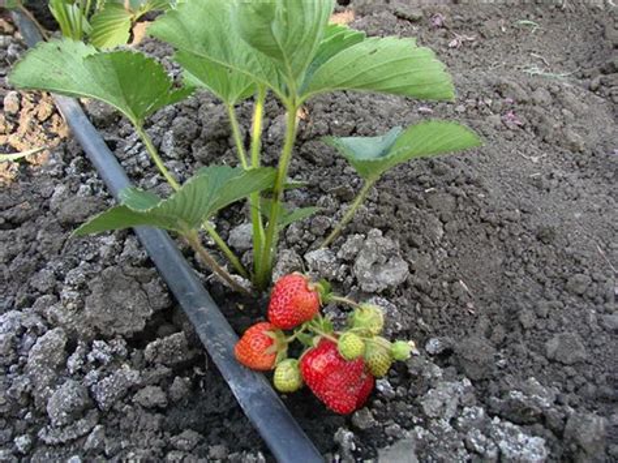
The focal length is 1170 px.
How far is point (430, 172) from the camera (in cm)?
61.3
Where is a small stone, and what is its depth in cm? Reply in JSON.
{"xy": [380, 264], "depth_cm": 55.8}
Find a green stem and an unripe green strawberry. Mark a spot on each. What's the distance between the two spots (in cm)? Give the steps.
Green stem: pixel (256, 164), depth ≈ 54.2 cm
Unripe green strawberry: pixel (378, 356), depth ≈ 49.0 cm
Difference in the image plane ≈ 9.9 cm
Depth difference = 54.2 - 49.0 = 5.2 cm
Distance = sqrt(difference in the image plane^2 + depth difference^2) = sqrt(9.9^2 + 5.2^2) = 11.2 cm
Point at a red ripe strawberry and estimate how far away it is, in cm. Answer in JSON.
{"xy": [335, 378], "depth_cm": 48.5}
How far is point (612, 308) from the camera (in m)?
0.549
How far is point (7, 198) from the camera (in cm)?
63.2
